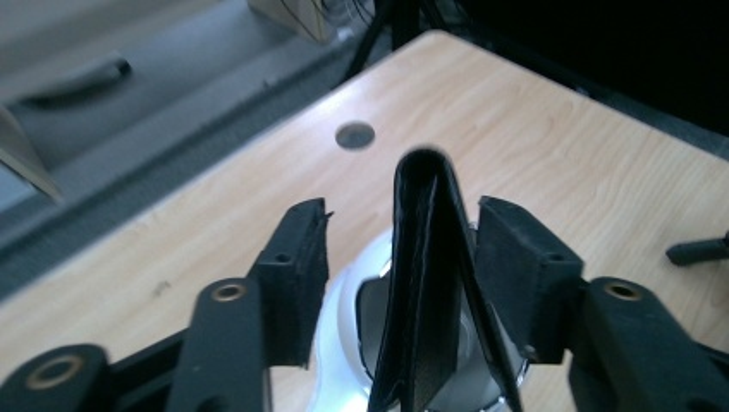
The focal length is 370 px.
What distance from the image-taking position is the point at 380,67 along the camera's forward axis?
53.4 cm

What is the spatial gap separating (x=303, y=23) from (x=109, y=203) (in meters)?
1.024

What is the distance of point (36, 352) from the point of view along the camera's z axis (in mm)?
331

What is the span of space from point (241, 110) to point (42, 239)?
0.730 m

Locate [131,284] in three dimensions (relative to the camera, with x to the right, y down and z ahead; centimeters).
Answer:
(-22.7, 7.8, 36.3)

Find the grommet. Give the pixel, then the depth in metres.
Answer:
(356, 134), 0.457 metres

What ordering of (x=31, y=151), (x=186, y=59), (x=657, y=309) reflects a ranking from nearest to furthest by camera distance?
(x=657, y=309)
(x=31, y=151)
(x=186, y=59)

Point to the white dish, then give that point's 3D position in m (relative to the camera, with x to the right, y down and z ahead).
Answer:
(343,302), at (-0.013, 0.063, 0.239)

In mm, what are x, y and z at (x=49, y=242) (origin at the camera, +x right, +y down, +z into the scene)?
(-926, 111, 1088)

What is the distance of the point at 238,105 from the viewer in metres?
1.373

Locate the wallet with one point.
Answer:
(425,284)

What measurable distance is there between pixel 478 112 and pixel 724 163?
261mm

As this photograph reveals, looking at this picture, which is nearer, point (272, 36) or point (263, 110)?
point (263, 110)

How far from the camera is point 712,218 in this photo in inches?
14.12

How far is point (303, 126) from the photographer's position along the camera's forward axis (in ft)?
1.555

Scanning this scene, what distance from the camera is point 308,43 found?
157.0cm

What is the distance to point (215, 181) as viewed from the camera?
43.2 centimetres

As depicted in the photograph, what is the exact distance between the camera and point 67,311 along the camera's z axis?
351mm

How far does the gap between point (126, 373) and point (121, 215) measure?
1.278m

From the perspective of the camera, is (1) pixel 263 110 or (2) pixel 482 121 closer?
(2) pixel 482 121
